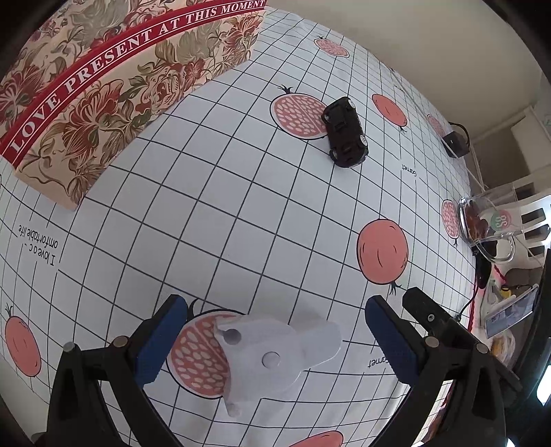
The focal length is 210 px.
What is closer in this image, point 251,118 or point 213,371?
point 213,371

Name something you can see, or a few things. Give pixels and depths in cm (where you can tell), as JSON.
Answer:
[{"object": "black toy car", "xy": [344, 132], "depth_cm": 15.8}, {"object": "floral paper box", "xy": [113, 82]}]

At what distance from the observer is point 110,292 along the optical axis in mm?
103

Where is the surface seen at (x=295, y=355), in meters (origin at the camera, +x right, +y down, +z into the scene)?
(0.012, 0.071, 0.111)

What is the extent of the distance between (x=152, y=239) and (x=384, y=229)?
0.616ft

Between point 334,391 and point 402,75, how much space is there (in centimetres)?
55.5

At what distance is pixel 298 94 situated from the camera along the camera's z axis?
178 millimetres

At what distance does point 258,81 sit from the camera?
0.168m

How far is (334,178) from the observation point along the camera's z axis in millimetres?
168

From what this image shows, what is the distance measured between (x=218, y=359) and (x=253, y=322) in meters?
0.041

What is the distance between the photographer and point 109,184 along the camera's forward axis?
113 millimetres

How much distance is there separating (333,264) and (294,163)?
0.084 metres

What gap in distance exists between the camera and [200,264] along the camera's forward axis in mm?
125

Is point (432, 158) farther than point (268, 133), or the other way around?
point (432, 158)

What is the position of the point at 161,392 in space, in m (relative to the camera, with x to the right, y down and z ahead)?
(-0.077, 0.106, 0.098)

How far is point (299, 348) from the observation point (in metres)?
0.113

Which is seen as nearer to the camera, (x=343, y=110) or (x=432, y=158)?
(x=343, y=110)

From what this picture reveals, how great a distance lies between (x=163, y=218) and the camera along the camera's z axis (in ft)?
0.402
